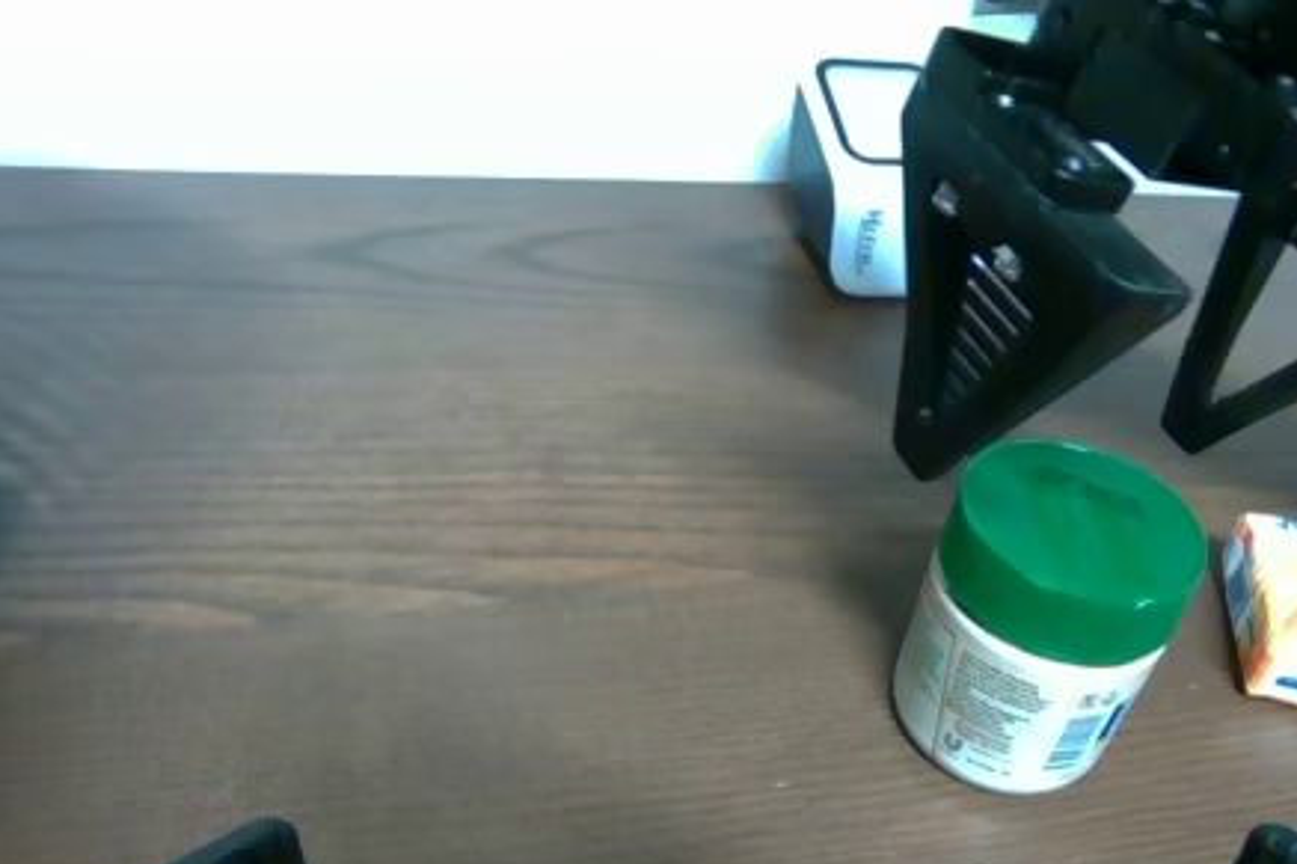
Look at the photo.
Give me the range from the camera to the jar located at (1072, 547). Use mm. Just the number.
238
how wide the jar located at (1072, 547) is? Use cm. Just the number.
6.1
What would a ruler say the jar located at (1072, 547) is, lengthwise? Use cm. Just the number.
9.9
